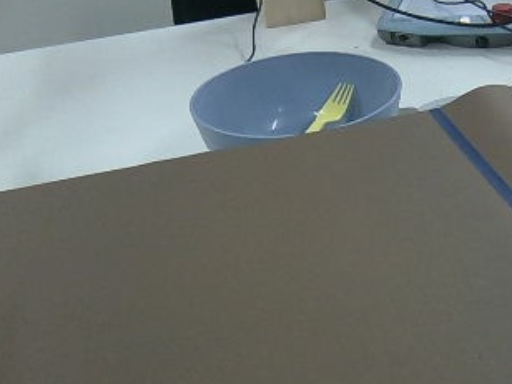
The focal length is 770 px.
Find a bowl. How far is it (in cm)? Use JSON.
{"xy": [263, 100], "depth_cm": 77.7}
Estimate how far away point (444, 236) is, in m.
0.487
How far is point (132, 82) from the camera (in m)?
1.022
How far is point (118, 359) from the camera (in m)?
0.417
